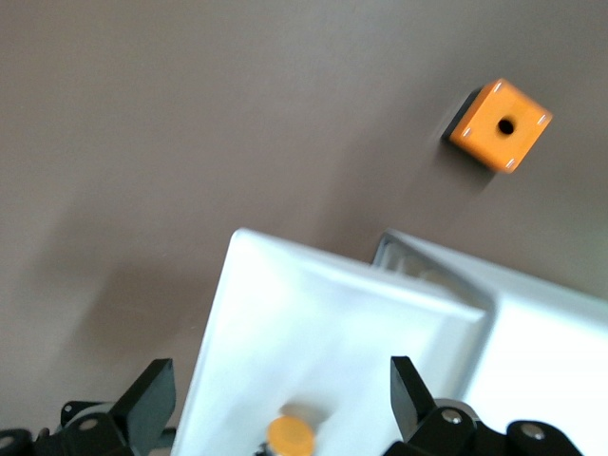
The distance separating the point at (44, 130) and the tray at (313, 313) is roughly 41.8cm.
The camera's distance to the orange cap at (290, 435) comes out to 29.1cm.
The point at (81, 14) is at a depth of 43.0cm.
The point at (81, 14) lies at a distance from the point at (423, 195) of about 47.0cm.
In the depth comparison of the point at (560, 380) and the point at (550, 102), the closer one is the point at (560, 380).
